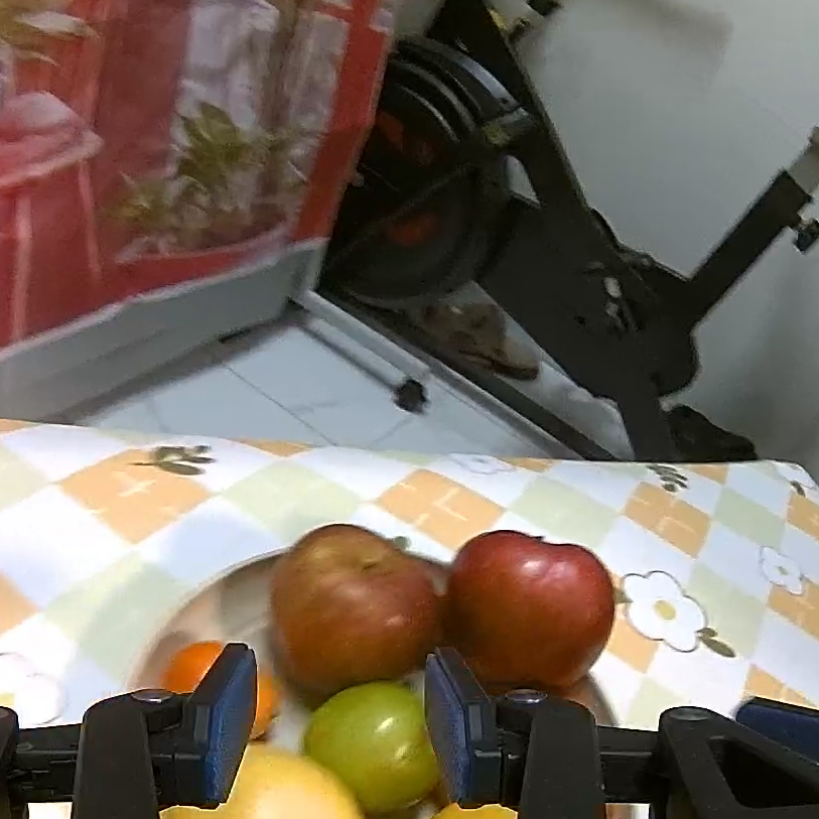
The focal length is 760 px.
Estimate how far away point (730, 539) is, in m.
0.439
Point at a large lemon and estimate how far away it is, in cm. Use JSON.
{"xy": [288, 816], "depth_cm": 20.1}
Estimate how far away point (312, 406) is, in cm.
124.0
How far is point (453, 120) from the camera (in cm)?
108.3
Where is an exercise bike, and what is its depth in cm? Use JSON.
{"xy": [433, 216], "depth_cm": 119.9}
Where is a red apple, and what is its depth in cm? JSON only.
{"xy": [529, 606], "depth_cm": 26.4}
